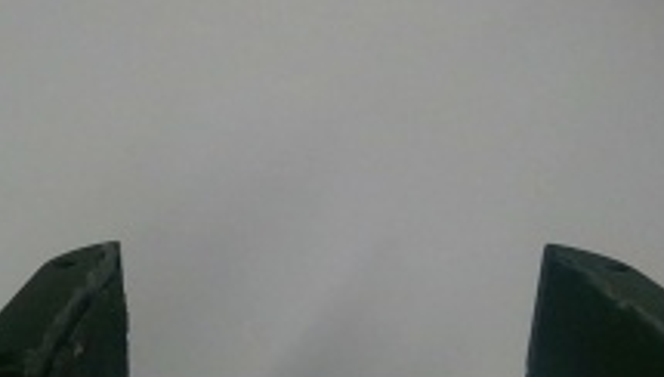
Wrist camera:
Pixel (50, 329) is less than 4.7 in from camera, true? yes
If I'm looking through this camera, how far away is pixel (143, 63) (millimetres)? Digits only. 253
